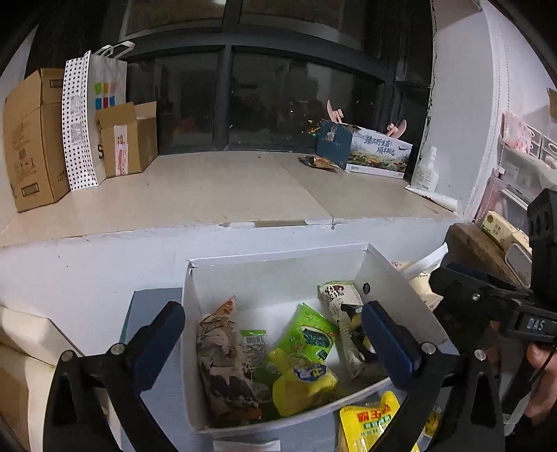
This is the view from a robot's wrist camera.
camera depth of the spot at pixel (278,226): 35 cm
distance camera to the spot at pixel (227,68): 57 cm
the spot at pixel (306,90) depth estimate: 70 cm
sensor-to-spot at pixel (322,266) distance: 33 cm
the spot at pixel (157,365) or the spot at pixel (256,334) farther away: the spot at pixel (256,334)
